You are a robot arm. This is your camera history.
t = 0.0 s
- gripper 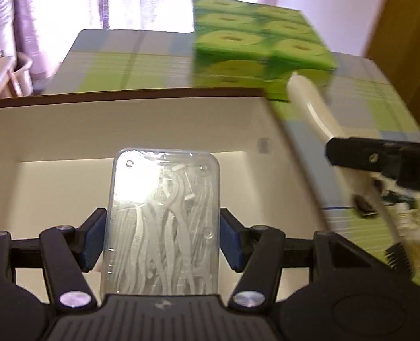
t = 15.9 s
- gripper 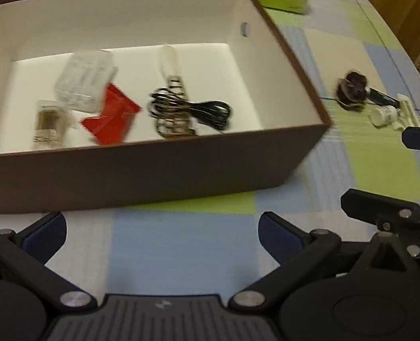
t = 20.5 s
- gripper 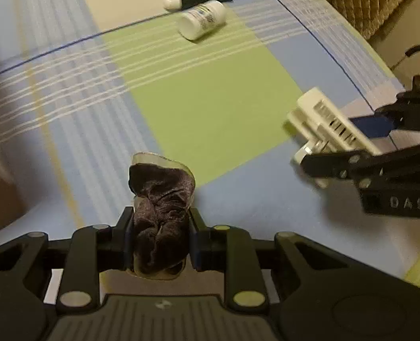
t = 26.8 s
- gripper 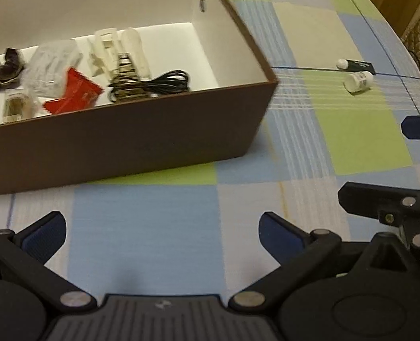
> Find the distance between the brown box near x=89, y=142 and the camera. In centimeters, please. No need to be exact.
Approx. 23 cm
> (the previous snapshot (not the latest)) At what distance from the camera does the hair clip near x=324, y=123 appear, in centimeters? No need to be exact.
Approx. 21 cm
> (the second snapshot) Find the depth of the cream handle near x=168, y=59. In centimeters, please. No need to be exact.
Approx. 39 cm
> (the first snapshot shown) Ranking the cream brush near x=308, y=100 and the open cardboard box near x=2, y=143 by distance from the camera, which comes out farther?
The open cardboard box
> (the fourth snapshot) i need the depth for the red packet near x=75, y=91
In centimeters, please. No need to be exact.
Approx. 30 cm
